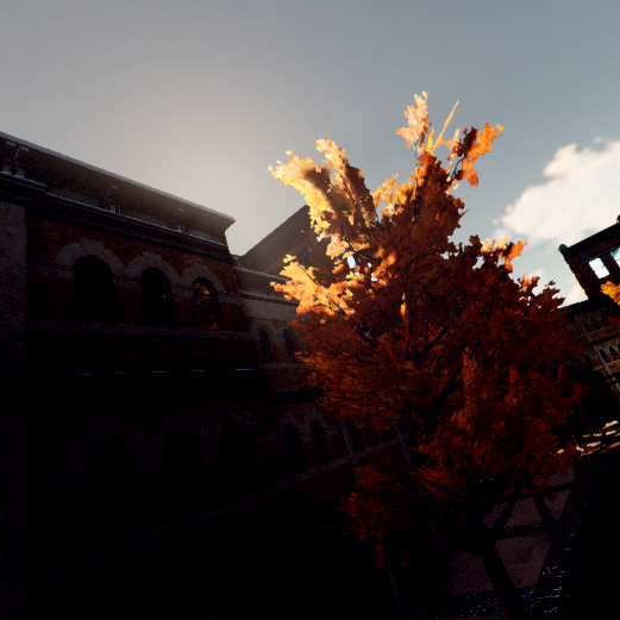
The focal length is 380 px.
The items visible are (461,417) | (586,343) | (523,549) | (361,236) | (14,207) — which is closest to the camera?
(14,207)

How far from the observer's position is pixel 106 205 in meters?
6.72

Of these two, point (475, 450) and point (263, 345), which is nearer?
point (475, 450)

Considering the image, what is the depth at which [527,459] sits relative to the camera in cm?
674

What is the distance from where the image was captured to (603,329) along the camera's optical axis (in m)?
31.2

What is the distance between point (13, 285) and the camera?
16.3 ft

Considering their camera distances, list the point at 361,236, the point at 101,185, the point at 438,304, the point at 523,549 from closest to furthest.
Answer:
the point at 101,185 → the point at 438,304 → the point at 361,236 → the point at 523,549

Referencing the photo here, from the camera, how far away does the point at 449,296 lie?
773 centimetres

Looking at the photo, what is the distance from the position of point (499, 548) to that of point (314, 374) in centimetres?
1000

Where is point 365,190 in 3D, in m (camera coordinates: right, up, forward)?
(1.09, 2.31, 7.29)

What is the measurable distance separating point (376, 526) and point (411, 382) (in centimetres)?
262

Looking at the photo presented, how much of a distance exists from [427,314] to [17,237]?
6.27m

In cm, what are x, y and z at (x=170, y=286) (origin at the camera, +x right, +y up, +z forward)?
(-245, 43, 692)

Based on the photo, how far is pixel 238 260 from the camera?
20.2 metres

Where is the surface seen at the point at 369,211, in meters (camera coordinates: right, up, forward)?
(1.22, 2.01, 7.65)

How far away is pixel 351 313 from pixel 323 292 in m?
0.74

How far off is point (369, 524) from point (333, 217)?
6.03 meters

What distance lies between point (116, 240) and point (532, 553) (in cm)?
1367

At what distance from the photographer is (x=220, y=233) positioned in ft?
28.2

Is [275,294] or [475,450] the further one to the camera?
[275,294]

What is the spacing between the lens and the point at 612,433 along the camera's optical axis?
24.5 meters

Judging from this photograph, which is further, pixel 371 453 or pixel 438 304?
pixel 371 453

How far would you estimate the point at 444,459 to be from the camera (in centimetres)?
611
